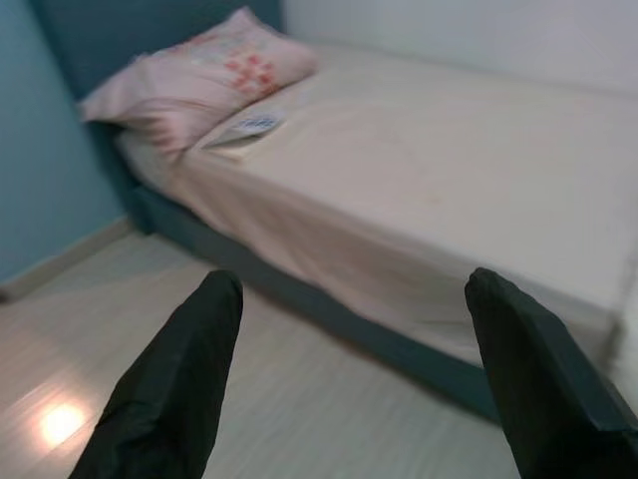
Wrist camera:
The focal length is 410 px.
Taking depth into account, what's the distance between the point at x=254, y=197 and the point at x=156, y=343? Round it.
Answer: Estimated: 83 centimeters.
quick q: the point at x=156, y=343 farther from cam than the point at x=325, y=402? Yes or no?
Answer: no
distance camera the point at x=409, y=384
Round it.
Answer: That's 92 centimeters.
